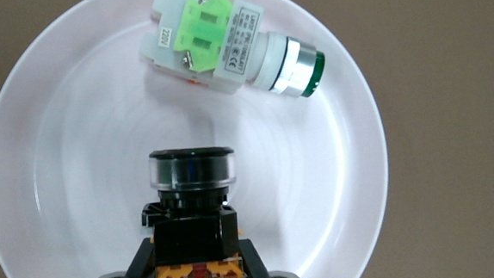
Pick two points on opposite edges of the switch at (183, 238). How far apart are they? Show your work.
Actual size ≈ 3.2 cm
Edge pixels: (153, 242), (237, 231)
Size in the image = sqrt((237 - 153)^2 + (242 - 231)^2) = 85 px
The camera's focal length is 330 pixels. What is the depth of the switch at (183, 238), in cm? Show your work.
Depth = focal length * actual size / size in the image = 330 * 3.2 / 85 = 12.4 cm
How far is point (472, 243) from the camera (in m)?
0.179
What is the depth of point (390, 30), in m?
0.180
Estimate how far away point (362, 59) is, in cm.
17.8
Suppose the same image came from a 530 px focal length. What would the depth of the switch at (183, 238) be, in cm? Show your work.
Depth = focal length * actual size / size in the image = 530 * 3.2 / 85 = 20.0 cm
